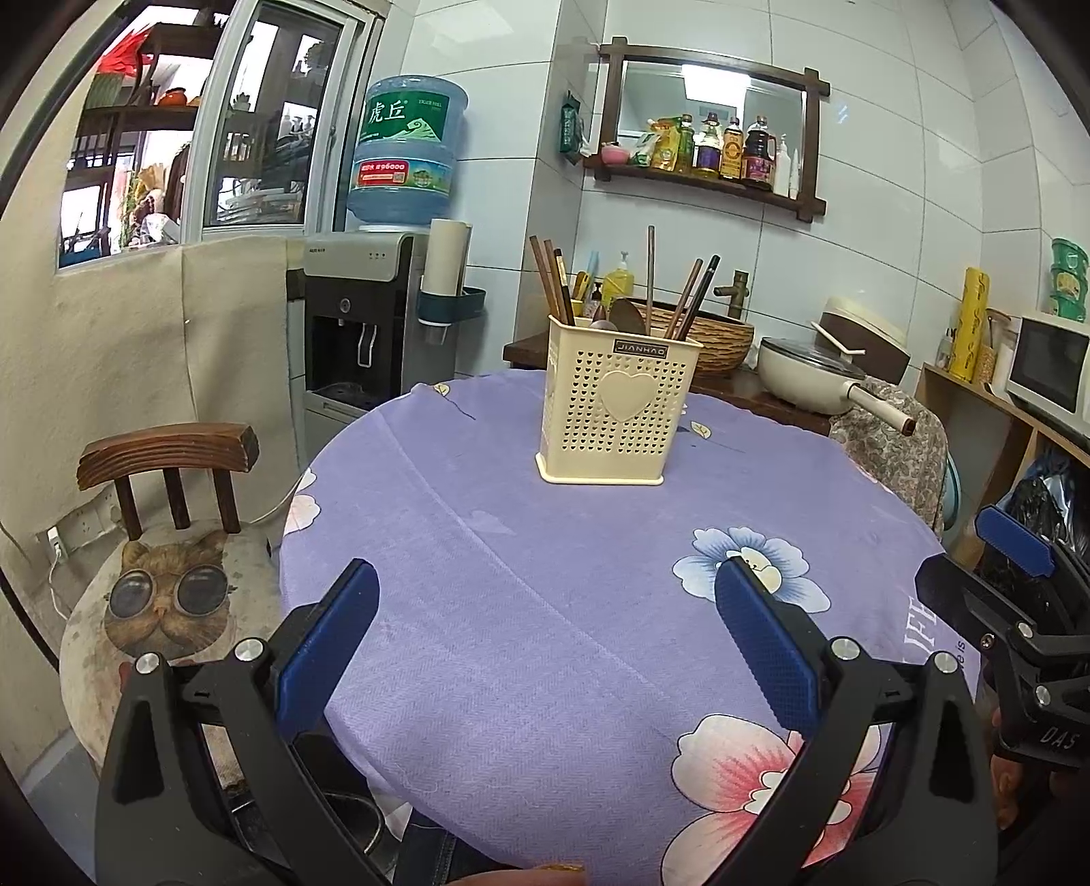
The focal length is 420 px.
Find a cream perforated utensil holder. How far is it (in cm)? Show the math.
Pixel: (616, 416)
Endpoints: (544, 398), (681, 411)
Size in pixels = √((681 - 544)² + (411 - 398)²) = 138 px
Actual size ≈ 13.7 cm
Depth = focal length · actual size / size in pixels = 420 · 13.7 / 138 = 41.7 cm
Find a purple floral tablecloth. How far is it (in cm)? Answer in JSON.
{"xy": [517, 580], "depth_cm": 28.2}
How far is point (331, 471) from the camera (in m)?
0.370
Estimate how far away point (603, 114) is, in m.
1.056
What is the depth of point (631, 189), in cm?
115.6
